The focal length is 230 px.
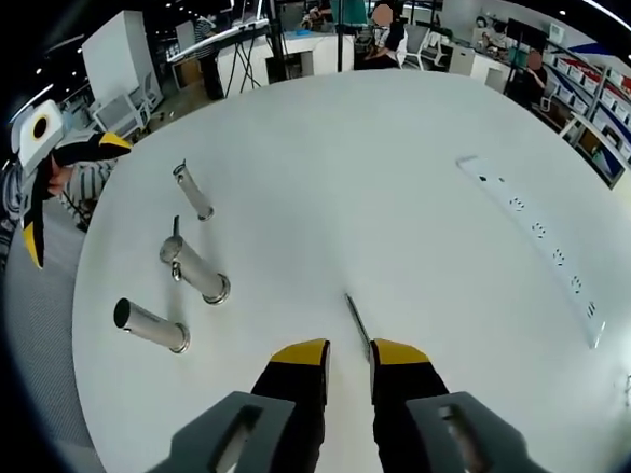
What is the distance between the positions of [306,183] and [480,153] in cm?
26.0

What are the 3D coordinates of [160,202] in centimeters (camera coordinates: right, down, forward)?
(-20.7, -4.6, 24.9)

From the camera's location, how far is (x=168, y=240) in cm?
12.2

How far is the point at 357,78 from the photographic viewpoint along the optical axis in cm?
45.7

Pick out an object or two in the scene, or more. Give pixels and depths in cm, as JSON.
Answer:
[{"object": "cotter pin", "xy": [357, 320], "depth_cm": 14.9}]

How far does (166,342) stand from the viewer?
0.126 m

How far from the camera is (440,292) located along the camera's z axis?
6.03 inches

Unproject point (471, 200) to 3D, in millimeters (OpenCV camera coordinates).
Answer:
(168, -40, 203)

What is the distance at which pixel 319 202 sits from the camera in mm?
217

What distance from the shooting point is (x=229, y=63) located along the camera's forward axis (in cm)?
137.5

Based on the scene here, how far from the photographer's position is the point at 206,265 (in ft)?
0.478

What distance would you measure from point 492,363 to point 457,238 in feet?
0.381

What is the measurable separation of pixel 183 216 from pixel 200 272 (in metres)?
0.127

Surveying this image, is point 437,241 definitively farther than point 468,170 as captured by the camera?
No

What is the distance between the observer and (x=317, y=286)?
168 millimetres

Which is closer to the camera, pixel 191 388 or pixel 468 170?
pixel 191 388

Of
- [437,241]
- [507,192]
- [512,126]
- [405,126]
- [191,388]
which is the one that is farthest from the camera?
[512,126]

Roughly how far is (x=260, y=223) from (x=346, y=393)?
6.26 inches
